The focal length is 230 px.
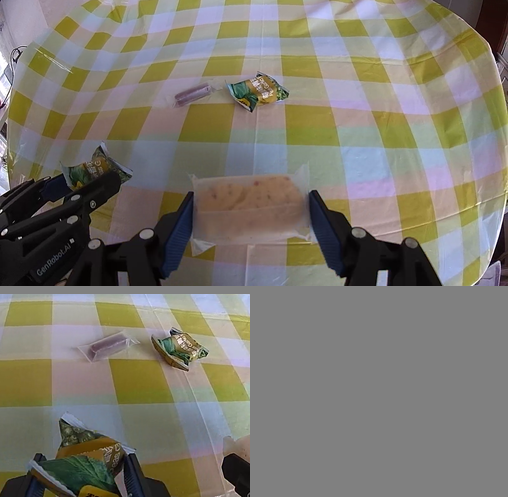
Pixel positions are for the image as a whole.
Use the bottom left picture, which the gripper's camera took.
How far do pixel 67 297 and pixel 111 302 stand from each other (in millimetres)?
62

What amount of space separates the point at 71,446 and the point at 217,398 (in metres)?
0.185

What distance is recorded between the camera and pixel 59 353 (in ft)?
0.731

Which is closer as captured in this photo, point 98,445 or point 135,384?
point 98,445

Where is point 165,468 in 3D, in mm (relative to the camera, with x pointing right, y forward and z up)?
(33, 178, -58)

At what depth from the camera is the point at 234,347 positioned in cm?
31.3

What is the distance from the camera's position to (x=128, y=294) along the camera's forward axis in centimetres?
32.4

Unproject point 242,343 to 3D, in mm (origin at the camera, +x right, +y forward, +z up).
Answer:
(188, 326, 82)

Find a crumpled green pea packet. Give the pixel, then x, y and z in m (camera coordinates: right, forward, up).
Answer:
(85, 473), at (-0.016, 0.094, -0.034)

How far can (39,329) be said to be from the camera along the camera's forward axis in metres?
0.239

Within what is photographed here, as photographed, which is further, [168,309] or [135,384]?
[168,309]

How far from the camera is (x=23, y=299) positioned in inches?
10.50

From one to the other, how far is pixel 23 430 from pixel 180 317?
26.6 centimetres

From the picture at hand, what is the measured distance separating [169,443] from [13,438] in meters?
0.127

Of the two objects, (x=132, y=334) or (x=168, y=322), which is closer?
(x=132, y=334)

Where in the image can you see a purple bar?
(108, 346)

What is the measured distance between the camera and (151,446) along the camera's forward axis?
0.186m

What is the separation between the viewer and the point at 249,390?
26.5 centimetres

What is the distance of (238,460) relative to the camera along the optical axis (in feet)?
0.427
